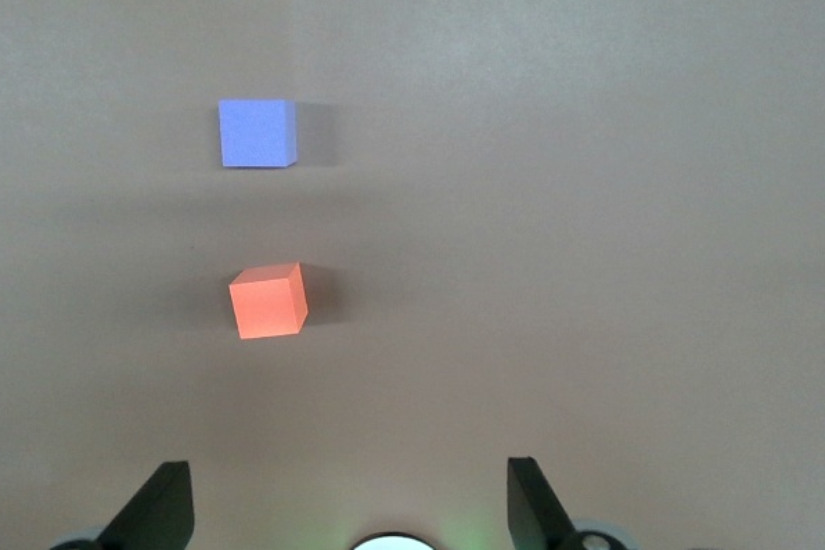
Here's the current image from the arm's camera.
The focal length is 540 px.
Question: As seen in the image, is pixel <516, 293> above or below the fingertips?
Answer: Above.

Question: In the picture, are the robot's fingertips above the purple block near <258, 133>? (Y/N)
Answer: N.

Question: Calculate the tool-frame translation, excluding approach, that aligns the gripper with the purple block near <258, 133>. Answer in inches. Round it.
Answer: 4 inches left, then 6 inches up.

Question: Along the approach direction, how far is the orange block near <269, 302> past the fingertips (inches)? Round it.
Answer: Roughly 16 inches.

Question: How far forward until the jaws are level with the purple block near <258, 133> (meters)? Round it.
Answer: Roughly 0.36 meters.

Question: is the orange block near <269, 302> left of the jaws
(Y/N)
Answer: Y.

